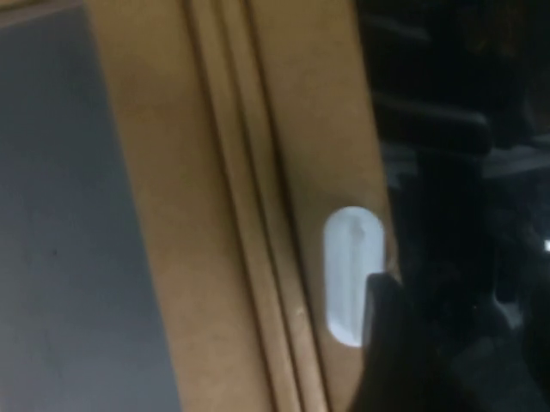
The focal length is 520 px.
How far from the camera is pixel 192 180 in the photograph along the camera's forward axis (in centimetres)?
14.4

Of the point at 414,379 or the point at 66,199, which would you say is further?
the point at 66,199

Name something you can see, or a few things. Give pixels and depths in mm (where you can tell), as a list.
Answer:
- grey window (69, 222)
- white oval cut-out (351, 275): 145 mm

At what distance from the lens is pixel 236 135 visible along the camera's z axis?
0.471 feet

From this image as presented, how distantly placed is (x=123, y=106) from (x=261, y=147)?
3.9cm

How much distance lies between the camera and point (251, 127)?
0.471 ft

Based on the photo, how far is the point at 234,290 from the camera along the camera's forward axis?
14.8 centimetres

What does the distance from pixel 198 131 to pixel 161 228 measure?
1.15 inches

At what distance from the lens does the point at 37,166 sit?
15.5 cm

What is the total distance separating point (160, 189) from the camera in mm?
145

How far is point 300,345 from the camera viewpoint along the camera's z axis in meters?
0.150

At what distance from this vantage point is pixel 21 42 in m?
0.150

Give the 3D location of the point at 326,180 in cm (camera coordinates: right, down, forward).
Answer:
(1.7, -0.9, 14.5)

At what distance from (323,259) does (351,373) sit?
3.5 cm

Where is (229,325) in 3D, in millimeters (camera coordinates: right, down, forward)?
(-11, 33, 149)

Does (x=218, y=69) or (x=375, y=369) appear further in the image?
(x=218, y=69)

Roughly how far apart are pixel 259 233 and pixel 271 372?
0.135 feet
